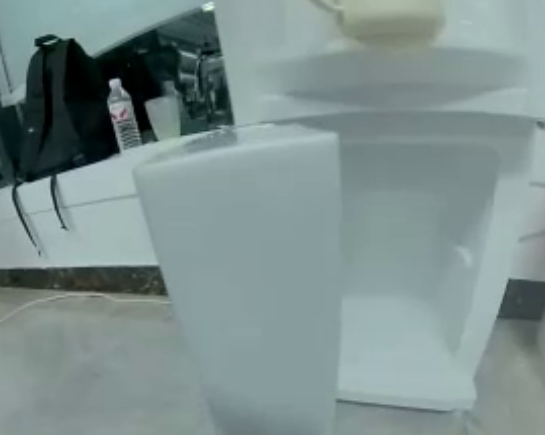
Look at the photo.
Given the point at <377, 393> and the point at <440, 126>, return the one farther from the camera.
The point at <377, 393>

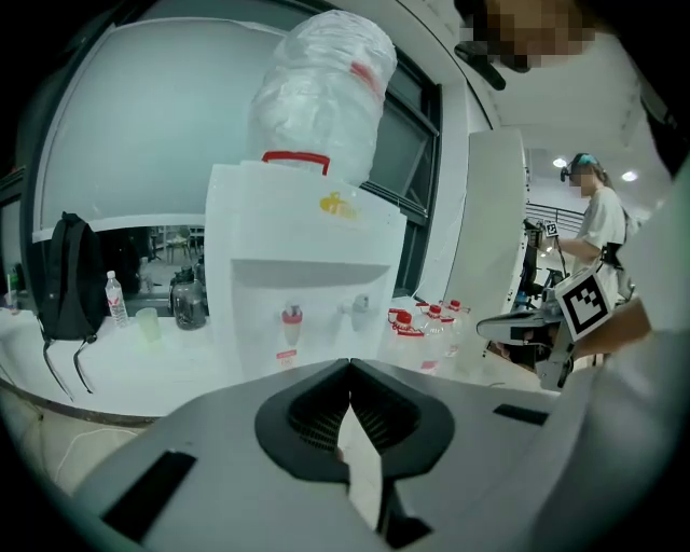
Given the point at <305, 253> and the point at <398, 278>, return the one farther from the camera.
The point at <398, 278>

